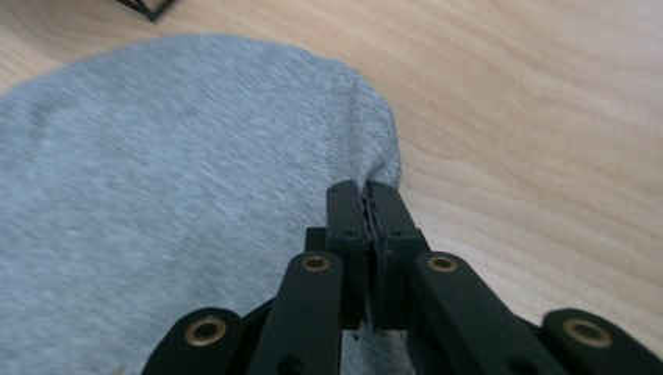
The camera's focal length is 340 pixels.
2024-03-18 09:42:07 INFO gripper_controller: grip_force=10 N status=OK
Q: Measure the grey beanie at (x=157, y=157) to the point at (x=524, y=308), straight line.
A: The direct distance between the grey beanie at (x=157, y=157) and the point at (x=524, y=308) works out to 163 mm.
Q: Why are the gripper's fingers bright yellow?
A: The gripper's fingers are not yellow; they are black.
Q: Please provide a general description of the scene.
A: A black gripper with brass-coloured rings at its joints reaches towards a piece of grey fabric lying on a light, wood-grained surface. Its fingers are close together at the edge of the fabric. Part of a thin black object is visible at the top of the image.
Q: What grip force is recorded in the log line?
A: 10 N.
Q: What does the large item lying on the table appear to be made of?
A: Soft woven or knitted fabric.
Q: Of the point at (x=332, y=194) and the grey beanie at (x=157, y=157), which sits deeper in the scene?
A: Of the point at (x=332, y=194) and the grey beanie at (x=157, y=157), the camera is farther from the grey beanie at (x=157, y=157).
